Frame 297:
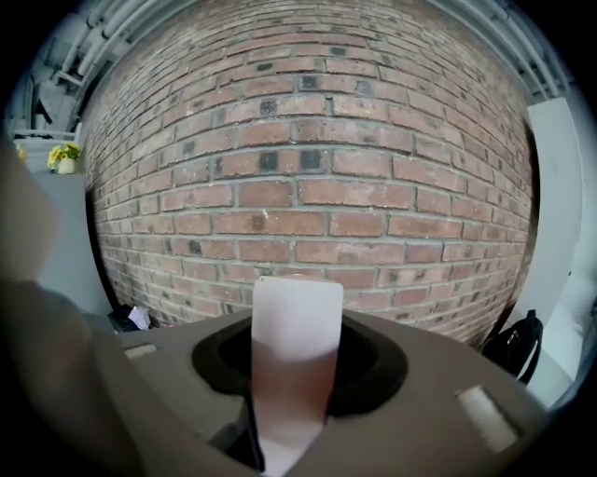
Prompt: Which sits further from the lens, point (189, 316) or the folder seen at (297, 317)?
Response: Point (189, 316).

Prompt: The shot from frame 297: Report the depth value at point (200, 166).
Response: Approximately 25.4 cm.

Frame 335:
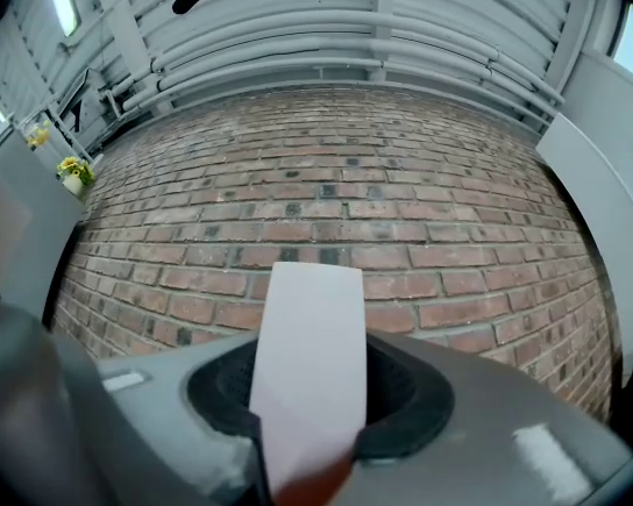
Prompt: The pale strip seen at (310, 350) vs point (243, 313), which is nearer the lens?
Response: The pale strip seen at (310, 350).

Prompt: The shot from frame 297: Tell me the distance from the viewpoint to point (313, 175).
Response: Approximately 24.7 cm.

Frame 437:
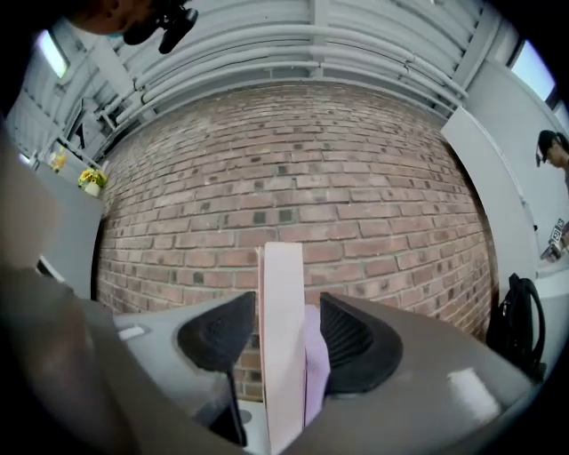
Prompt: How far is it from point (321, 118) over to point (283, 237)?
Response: Approximately 63.4 cm.

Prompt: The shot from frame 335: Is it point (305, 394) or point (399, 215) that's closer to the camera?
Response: Point (305, 394).

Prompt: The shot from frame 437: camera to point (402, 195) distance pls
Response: Approximately 41.2 cm.

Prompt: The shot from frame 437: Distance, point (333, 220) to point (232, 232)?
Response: Approximately 31.1 cm.

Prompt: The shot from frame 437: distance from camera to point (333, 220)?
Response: Approximately 39.3 cm.

